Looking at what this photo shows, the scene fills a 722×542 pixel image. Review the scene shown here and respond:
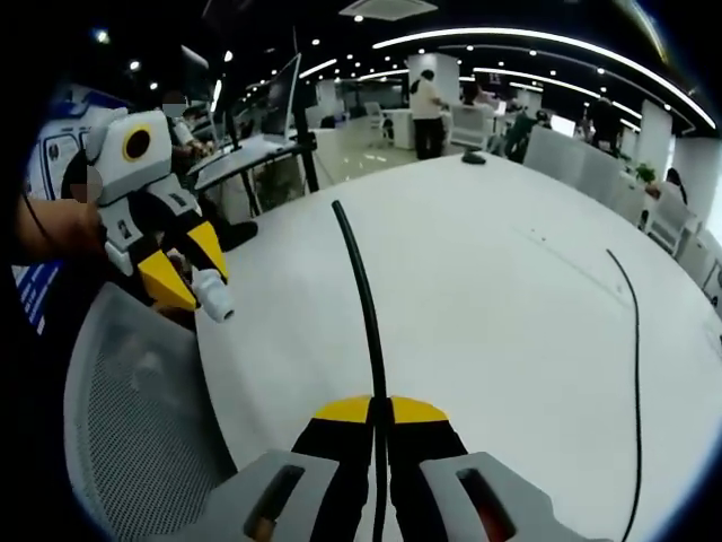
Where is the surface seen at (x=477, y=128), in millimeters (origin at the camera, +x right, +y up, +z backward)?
(1258, 1786, -2185)

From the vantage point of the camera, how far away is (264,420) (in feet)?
0.642

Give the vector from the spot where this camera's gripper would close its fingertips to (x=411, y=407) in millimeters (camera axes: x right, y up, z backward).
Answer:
(13, 9, 37)

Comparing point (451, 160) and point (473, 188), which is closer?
point (473, 188)

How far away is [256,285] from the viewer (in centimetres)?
34.8

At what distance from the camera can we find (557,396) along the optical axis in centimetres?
17.8

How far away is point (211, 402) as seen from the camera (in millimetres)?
206

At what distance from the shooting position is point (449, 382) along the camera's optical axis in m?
0.218

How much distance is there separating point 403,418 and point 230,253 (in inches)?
18.49

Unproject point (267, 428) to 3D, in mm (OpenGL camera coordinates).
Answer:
(-102, -148, -189)

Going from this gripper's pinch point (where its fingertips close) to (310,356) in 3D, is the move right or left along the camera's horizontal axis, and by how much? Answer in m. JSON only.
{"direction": "left", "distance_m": 0.071}

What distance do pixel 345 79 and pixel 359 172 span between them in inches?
131.14

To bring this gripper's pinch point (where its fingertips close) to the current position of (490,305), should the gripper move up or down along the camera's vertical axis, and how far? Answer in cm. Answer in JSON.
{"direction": "up", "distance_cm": 2.9}

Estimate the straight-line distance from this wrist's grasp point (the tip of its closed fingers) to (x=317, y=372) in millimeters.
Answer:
133

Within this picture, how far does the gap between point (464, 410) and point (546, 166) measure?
41.70 inches

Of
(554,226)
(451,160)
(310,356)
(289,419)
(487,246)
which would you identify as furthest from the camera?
(451,160)

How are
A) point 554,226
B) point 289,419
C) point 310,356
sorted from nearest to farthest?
point 289,419 → point 310,356 → point 554,226

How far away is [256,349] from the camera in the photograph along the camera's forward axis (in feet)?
0.857

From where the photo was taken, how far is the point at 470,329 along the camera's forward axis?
263mm

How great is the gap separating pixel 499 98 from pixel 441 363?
4.093 meters

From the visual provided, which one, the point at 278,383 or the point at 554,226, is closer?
the point at 278,383

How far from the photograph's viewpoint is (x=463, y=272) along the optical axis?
1.097 feet

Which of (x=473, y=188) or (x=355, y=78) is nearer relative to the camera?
(x=473, y=188)

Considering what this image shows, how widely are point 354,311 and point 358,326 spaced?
0.025 metres

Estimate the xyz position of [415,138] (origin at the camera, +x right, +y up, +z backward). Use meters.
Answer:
(0.712, 2.235, -3.244)

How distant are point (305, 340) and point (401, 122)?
4.282 meters

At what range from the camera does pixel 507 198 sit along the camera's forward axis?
1.753ft
